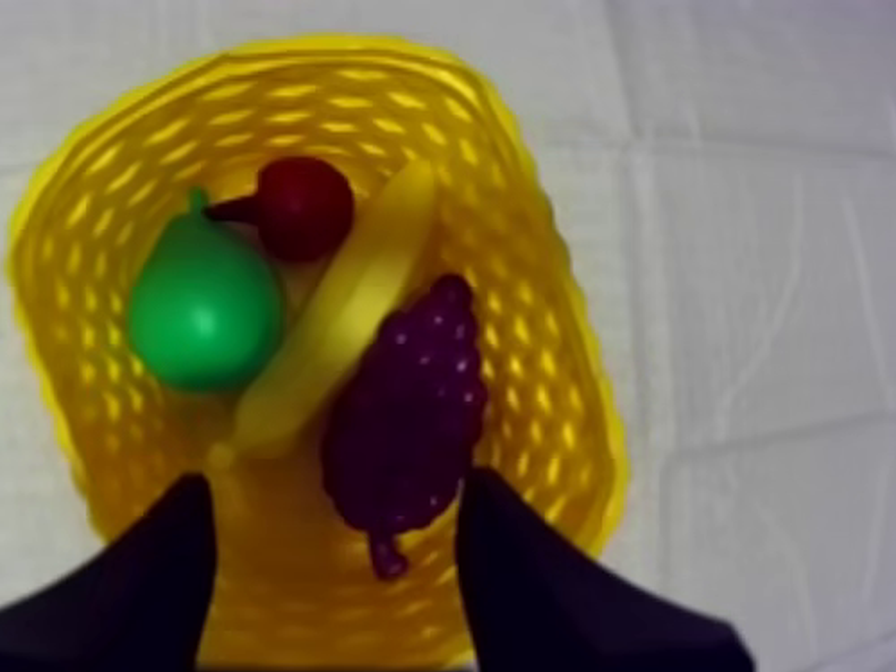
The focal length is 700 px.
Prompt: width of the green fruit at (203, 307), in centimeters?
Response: 6.3 cm

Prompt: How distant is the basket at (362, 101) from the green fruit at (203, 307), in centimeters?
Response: 10.2 cm

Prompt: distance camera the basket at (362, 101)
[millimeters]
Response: 266 mm

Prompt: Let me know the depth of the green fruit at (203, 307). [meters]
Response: 0.256 m

